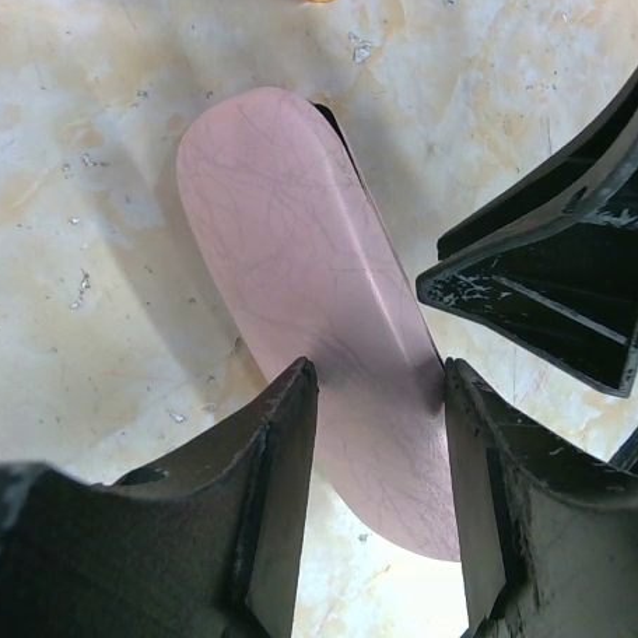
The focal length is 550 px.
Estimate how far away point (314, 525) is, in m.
0.218
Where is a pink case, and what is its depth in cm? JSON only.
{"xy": [284, 218], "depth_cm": 13.4}
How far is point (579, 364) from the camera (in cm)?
17.3
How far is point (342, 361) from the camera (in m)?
0.146
